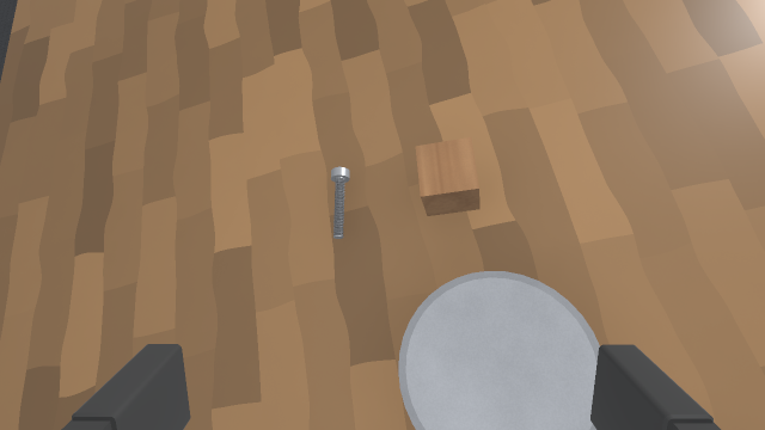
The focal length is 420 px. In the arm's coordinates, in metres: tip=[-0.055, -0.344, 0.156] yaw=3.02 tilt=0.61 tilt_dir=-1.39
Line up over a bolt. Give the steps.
Bolt: at (340, 185)
Going straight down, the gripper lands at: (425, 378)
Offset right in the picture: about -0.051 m
Offset up in the picture: about 0.107 m
Picture right, in the arm's axes = (cos(yaw), sin(yaw)) = (cos(3.02), sin(3.02)) = (-0.993, 0.121)
Picture up, in the arm's axes = (-sin(yaw), cos(yaw)) = (-0.121, -0.993)
Move = offset right * picture right + offset up * picture up = -0.051 * (-0.993, 0.121) + 0.107 * (-0.121, -0.993) = (0.038, -0.112) m
New position = tip + move = (-0.055, -0.344) + (0.038, -0.112) = (-0.017, -0.456) m
Distance to move = sqrt(0.038^2 + (-0.112)^2) = 0.118 m
Lined up before the move (within 0.02 m)? 0.118 >= 0.02, so no
